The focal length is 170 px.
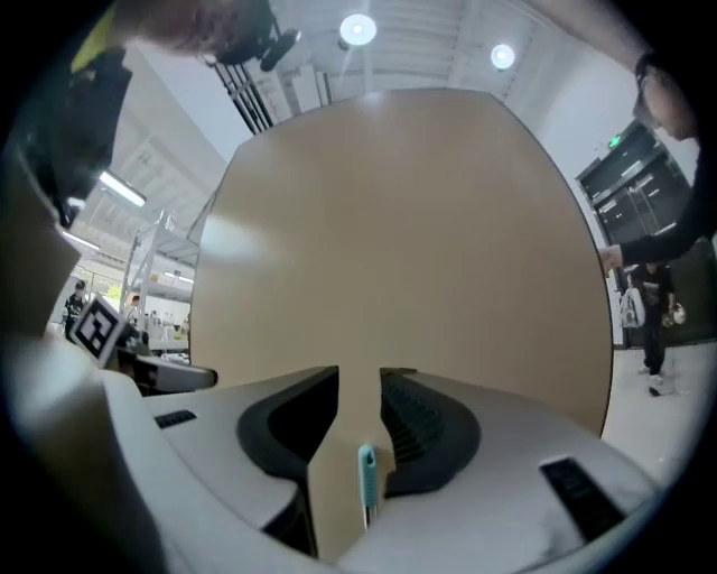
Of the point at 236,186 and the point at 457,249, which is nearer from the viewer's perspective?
the point at 457,249

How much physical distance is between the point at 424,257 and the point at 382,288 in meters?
0.069

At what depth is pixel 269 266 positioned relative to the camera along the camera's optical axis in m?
0.265

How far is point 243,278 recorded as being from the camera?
275mm

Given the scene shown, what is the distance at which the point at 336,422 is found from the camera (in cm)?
19.6

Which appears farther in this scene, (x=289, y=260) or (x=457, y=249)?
(x=289, y=260)

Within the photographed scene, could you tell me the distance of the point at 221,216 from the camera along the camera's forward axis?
1.101 ft

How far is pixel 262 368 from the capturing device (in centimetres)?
23.4

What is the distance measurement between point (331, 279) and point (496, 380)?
0.262 m

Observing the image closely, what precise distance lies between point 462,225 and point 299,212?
260mm

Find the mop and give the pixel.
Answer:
[365, 477]

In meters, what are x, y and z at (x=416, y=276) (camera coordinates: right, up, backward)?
(0.073, 0.011, -0.212)

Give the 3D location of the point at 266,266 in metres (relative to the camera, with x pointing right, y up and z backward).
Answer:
(-0.160, 0.031, -0.267)

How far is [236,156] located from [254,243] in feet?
1.343

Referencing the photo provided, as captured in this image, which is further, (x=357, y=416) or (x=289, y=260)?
(x=289, y=260)

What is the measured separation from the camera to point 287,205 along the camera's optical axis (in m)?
0.284

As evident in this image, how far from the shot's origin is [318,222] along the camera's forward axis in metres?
0.260

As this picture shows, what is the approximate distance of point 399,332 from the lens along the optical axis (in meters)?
0.204
